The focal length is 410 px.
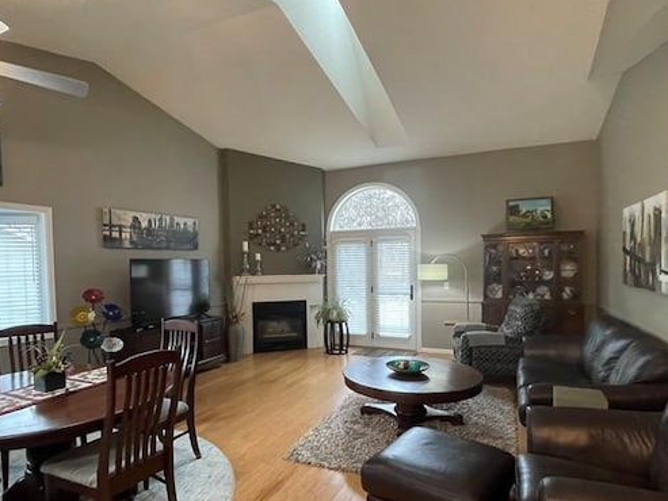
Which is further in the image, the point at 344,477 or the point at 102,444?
the point at 344,477

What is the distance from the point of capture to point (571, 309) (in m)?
5.41

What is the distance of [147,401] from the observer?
2092 mm

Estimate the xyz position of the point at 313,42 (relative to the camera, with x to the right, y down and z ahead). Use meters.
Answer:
(-0.21, -2.07, 4.17)

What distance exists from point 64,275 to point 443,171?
207 inches

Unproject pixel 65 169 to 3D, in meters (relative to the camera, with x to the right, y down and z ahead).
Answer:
(-2.78, -0.83, 4.19)

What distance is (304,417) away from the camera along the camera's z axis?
152 inches

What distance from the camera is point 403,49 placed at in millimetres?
4008

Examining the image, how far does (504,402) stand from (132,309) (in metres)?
4.17

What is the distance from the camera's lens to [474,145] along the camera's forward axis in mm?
6063

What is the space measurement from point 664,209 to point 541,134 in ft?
9.79

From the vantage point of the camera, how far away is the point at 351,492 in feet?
8.70

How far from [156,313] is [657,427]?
471cm

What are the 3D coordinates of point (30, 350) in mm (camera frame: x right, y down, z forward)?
(-2322, 761, 3050)

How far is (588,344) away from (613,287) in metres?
1.31

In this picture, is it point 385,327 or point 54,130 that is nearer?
point 54,130

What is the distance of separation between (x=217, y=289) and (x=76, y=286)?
2174 mm

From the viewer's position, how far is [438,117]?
5.26 metres

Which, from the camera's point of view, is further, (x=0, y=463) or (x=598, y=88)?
(x=598, y=88)

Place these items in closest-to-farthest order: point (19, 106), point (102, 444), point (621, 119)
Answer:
point (102, 444) < point (19, 106) < point (621, 119)

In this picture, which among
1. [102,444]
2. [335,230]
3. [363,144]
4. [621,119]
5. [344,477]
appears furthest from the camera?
[335,230]

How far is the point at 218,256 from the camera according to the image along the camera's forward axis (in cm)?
629

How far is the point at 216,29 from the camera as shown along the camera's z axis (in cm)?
386
